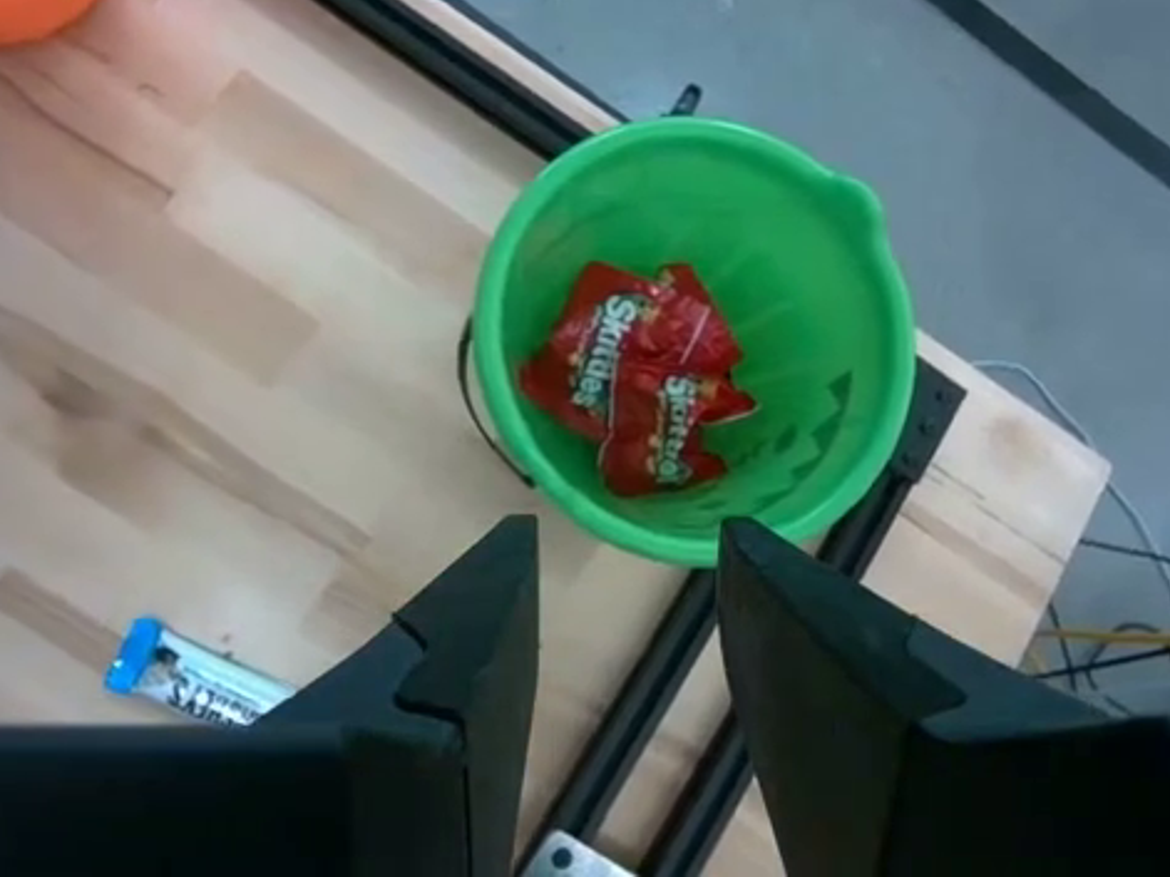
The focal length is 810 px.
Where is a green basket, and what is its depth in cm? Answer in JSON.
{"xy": [776, 480], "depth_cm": 33.9}
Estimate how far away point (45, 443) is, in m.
0.380
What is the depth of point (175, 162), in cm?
40.4
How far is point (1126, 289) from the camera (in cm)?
146.2
